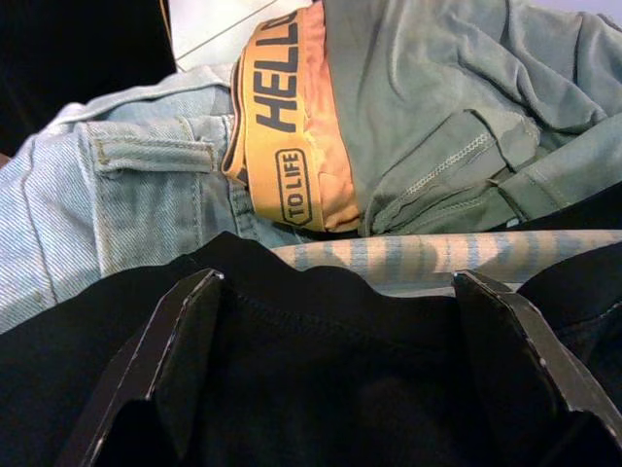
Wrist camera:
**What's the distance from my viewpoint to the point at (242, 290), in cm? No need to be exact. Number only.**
11

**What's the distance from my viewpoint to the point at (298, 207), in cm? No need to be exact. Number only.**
17

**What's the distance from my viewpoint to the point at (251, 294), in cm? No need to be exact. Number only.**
11

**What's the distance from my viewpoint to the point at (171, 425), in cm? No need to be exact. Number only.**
7

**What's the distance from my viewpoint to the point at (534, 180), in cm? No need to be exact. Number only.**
17

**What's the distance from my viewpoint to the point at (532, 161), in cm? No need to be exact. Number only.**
18

